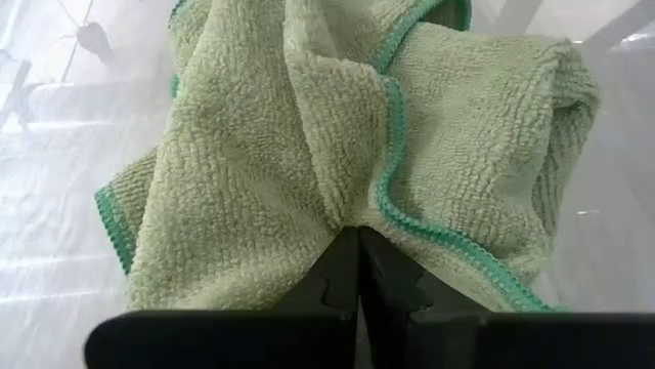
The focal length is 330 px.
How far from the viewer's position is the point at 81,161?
12.0 cm

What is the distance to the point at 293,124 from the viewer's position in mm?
106

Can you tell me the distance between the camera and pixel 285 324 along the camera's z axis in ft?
0.110

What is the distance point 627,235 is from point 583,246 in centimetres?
1.6

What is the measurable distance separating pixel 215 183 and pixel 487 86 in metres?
0.088

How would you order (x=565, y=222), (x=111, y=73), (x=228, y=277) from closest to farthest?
(x=228, y=277), (x=565, y=222), (x=111, y=73)

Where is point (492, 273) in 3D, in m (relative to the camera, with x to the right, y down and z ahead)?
(0.044, 0.023, 0.089)

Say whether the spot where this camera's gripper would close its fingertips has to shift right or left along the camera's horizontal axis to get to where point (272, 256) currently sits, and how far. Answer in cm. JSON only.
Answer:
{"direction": "left", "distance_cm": 2.6}

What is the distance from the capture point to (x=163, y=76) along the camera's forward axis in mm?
138

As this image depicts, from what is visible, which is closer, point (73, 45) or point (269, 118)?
point (269, 118)

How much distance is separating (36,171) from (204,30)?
0.080 meters

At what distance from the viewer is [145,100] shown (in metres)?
0.133

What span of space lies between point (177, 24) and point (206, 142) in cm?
5.6

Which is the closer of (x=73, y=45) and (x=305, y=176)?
(x=305, y=176)

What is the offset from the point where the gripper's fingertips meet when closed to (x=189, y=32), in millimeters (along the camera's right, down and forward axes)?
(-61, -75, 9)

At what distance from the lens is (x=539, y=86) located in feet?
0.314

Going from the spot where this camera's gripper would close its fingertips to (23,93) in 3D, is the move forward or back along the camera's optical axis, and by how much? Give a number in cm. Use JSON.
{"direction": "forward", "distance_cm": 2.4}

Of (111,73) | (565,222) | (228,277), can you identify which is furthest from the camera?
(111,73)

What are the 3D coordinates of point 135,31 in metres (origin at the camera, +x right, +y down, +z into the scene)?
(-0.088, -0.071, 0.149)

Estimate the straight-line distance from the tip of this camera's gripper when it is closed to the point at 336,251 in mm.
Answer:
26

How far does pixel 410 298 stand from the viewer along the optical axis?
0.062 metres

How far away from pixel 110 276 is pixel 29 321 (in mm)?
24

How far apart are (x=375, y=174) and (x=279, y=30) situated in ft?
0.189

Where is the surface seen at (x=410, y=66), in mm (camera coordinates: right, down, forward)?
(29, -43, 118)

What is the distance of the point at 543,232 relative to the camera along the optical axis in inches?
3.98

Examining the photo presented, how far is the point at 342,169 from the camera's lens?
0.103 metres
